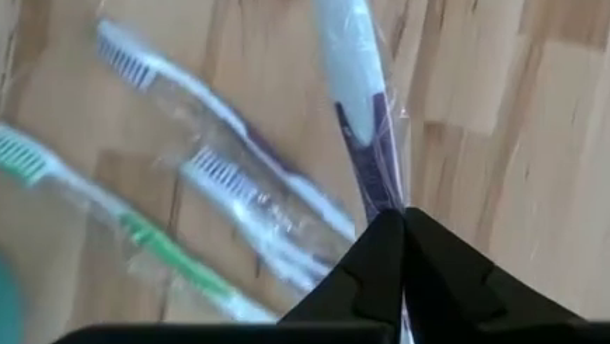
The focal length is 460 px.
Would you say pixel (170, 200) sits under 3 inches away from the camera? -> no
Give me the range from the camera to pixel (602, 211). -> 7.9 inches
Range to pixel (478, 200)? -> 8.1 inches
If I'm looking through this camera, how far away is pixel (138, 320)? -> 8.8 inches
